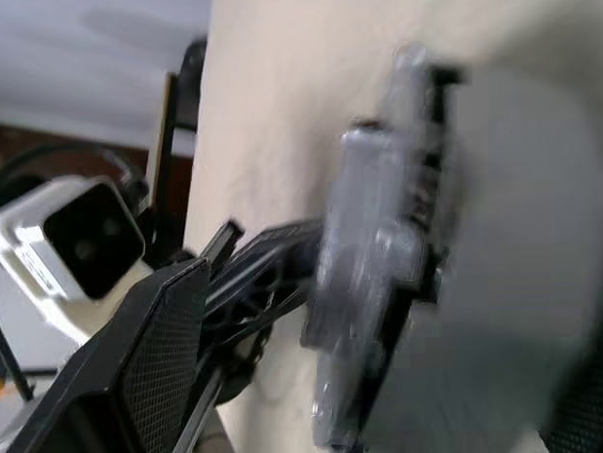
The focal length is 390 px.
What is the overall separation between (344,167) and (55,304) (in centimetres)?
13.0

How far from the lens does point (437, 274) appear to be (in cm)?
6.8

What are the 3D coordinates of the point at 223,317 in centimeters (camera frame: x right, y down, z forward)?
(-2.5, 2.9, 12.4)

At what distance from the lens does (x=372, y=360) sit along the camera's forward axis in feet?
0.25

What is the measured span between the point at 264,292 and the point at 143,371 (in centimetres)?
6.1

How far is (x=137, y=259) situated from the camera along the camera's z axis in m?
0.17

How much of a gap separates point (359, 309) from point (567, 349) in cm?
3.7

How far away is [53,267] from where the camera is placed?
0.451 ft

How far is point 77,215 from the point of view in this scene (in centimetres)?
14.7

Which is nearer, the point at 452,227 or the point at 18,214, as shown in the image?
the point at 452,227

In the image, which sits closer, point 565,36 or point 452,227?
point 452,227

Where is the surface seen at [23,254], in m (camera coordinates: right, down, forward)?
(-0.099, 0.010, 0.135)

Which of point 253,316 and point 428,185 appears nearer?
point 428,185

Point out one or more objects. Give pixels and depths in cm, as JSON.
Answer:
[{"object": "housing", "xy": [380, 258], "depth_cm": 7.3}]

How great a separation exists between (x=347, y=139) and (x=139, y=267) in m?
0.13

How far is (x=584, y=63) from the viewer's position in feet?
0.30

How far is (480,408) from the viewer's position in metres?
0.07

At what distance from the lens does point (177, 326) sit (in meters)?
0.08
